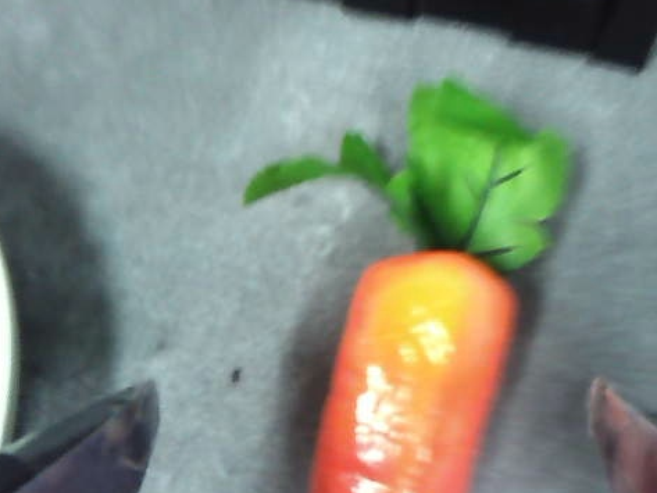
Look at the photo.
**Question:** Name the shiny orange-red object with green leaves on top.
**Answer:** a toy carrot

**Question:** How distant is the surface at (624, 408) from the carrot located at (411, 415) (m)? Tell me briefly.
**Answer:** Roughly 0.042 meters in a straight line.

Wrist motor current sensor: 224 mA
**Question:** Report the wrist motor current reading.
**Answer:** 224 mA

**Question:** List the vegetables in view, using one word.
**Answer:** carrot

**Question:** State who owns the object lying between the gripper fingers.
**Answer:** can't tell from the photo

